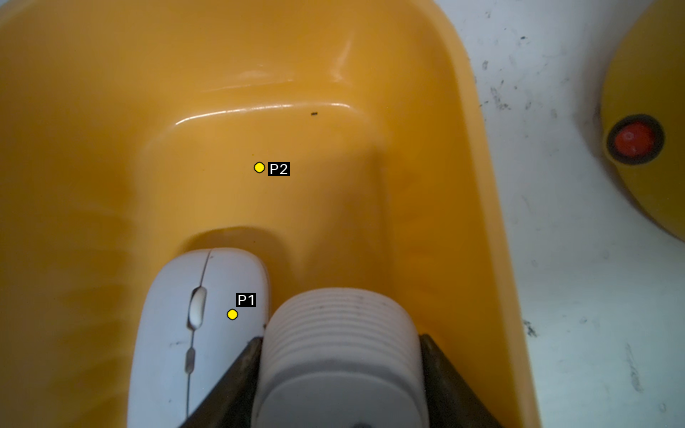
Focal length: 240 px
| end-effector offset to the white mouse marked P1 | Left: 4.7 centimeters, up: 0.4 centimeters, forward: 1.1 centimeters |
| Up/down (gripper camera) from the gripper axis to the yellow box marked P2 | Up |
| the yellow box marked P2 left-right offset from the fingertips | Left: 4.6 centimeters |
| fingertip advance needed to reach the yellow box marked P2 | 6.7 centimeters |
